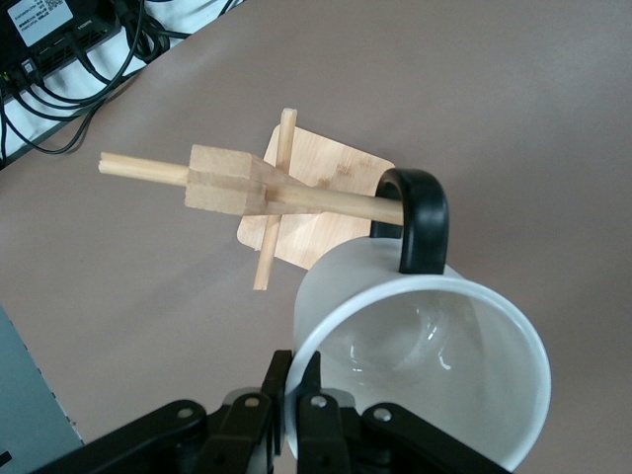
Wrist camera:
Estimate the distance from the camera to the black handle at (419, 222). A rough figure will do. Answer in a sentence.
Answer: By my estimate, the black handle at (419, 222) is 13 centimetres from the camera.
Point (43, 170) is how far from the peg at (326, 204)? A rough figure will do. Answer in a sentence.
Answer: The distance separating the peg at (326, 204) and point (43, 170) is roughly 52 centimetres.
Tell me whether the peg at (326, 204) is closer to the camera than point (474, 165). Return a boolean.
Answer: True
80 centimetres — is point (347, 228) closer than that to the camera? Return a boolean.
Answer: True
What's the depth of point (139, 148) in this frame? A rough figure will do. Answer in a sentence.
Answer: Measured from the camera, point (139, 148) is 50 centimetres away.
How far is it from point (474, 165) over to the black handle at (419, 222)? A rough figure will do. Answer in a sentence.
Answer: Measured in 3D, the distance from point (474, 165) to the black handle at (419, 222) is 37 centimetres.
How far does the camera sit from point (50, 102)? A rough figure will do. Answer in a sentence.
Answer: The z-distance from the camera to point (50, 102) is 51 centimetres.
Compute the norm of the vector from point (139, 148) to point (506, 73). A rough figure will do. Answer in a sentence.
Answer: The straight-line distance between point (139, 148) and point (506, 73) is 47 centimetres.
